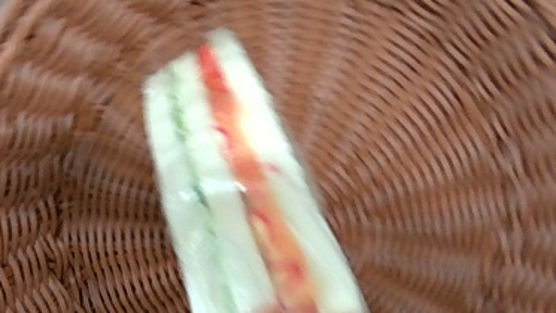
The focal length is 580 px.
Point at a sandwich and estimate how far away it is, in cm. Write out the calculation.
Position in the image: (246, 210)
Opposite edges: (173, 245), (312, 183)
Size in pixels = sqrt((312 - 173)^2 + (245 - 183)^2) = 152 px
Real size: about 5.3 cm
Distance from the camera = focal length * real size / size in pixels = 580 * 5.3 / 152 = 20.2 cm
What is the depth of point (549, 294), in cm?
26.3
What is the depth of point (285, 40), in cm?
26.4
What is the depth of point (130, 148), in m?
0.278
